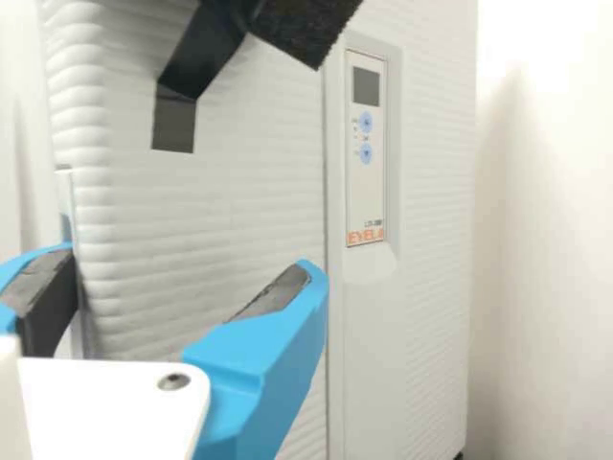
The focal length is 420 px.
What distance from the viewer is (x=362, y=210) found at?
26.5 centimetres

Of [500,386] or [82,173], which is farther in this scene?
[500,386]

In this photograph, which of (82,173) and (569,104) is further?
(569,104)

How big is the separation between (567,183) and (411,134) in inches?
6.88

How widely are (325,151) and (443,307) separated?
18.9 cm

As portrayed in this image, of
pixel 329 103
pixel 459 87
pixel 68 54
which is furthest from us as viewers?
pixel 459 87

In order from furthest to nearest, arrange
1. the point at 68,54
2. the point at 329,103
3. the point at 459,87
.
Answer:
the point at 459,87 → the point at 329,103 → the point at 68,54

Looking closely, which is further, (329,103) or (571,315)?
(571,315)

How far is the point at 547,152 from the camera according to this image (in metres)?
0.384

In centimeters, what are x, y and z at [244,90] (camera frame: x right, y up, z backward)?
(-3.1, 6.6, -19.7)

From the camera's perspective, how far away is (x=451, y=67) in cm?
32.7

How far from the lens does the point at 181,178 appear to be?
0.177 meters

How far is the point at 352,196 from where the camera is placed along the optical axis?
0.257 metres

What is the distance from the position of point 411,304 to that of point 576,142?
0.208 metres

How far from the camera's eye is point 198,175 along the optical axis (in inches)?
7.20

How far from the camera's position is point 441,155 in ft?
1.073

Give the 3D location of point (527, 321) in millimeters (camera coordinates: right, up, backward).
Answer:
(212, -90, -413)

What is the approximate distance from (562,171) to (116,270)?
37.4cm

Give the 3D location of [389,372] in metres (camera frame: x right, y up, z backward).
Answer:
(0.056, -0.102, -0.300)

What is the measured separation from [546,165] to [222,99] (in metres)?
0.322

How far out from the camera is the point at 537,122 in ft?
1.274

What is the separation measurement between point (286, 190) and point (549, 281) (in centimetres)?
30.0

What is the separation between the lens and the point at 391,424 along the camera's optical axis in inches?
12.09
